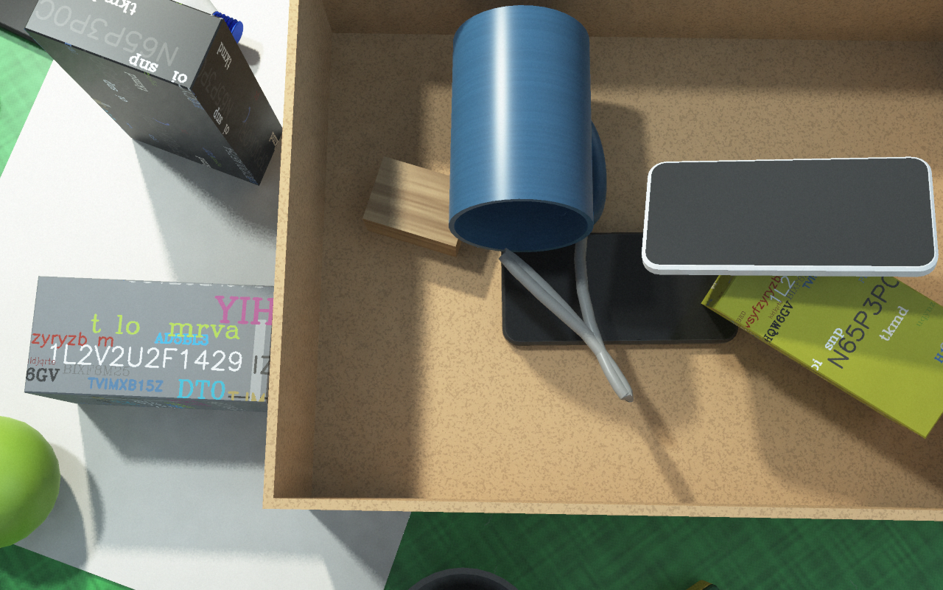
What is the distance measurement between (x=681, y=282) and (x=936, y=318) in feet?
0.480

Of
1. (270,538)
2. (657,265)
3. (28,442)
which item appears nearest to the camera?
(657,265)

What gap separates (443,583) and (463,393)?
0.373ft

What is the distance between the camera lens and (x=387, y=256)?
638mm

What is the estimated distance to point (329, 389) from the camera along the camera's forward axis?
0.624m

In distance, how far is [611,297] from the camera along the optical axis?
625mm

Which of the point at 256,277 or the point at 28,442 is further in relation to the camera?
the point at 256,277

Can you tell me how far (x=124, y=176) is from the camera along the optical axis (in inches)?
25.66

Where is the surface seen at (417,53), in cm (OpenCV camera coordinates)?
(-3.4, -15.3, 66.2)

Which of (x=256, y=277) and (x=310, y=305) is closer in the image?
(x=310, y=305)

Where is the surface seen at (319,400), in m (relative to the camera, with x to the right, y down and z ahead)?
(-0.091, 0.063, 0.623)

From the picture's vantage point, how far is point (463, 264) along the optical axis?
2.091 feet

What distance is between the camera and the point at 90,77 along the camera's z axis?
54.3cm

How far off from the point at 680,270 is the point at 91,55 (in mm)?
308

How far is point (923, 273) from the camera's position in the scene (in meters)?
0.502

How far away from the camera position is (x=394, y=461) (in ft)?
2.021

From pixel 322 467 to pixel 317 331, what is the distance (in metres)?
0.081

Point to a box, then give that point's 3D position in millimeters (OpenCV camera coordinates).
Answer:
(164, 78), at (-146, -103, 495)
